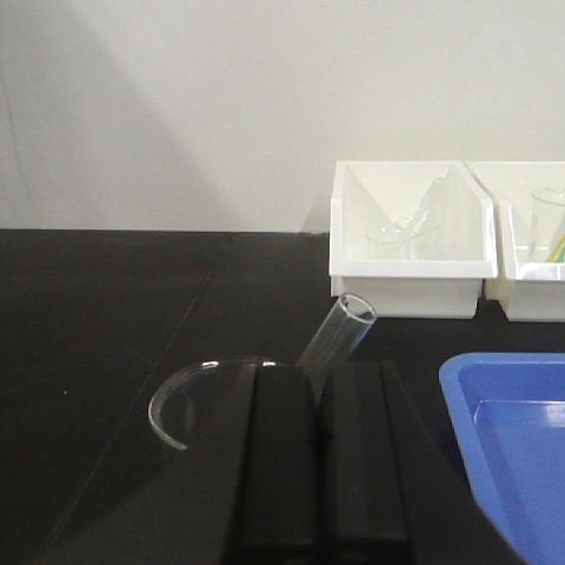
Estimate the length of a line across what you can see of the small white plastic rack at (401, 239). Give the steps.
Actual size ≈ 15.2 cm
Endpoints: (330, 239), (494, 239)
Size in the image = 494 − 330 = 164 px
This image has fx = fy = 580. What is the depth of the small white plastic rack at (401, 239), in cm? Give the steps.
Depth = focal length × actual size ÷ size in the image = 580 × 15.2 ÷ 164 = 53.8 cm
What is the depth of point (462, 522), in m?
0.070
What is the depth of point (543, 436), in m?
0.401
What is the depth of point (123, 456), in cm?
39.3
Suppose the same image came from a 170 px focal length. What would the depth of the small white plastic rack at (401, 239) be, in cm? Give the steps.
Depth = focal length × actual size ÷ size in the image = 170 × 15.2 ÷ 164 = 15.8 cm
